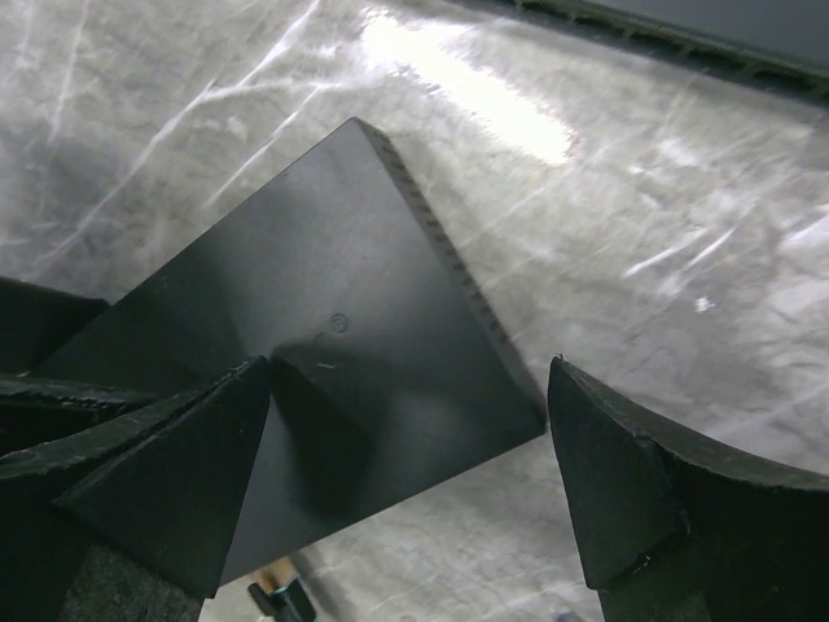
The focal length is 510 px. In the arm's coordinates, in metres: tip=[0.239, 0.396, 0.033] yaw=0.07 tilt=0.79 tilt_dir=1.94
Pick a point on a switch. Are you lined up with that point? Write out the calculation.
Switch: at (325, 364)
Spot straight below the gripper: (405, 371)
Error right in the picture ≈ -0.022 m
Error up in the picture ≈ 0.003 m
Picture right, in the arm's axes = (cos(yaw), sin(yaw)) = (cos(0.07), sin(0.07)) = (0.998, 0.070)
Picture up, in the arm's axes = (-sin(yaw), cos(yaw)) = (-0.070, 0.998)
Move = error right · picture right + error up · picture up = -0.022 · (0.998, 0.070) + 0.003 · (-0.070, 0.998) = (-0.022, 0.001) m
New position = tip + move = (0.239, 0.396) + (-0.022, 0.001) = (0.217, 0.397) m
Distance to move = √((-0.022)² + 0.001²) = 0.022 m
Lined up (within 0.02 m)? 0.022 ≥ 0.02, so no
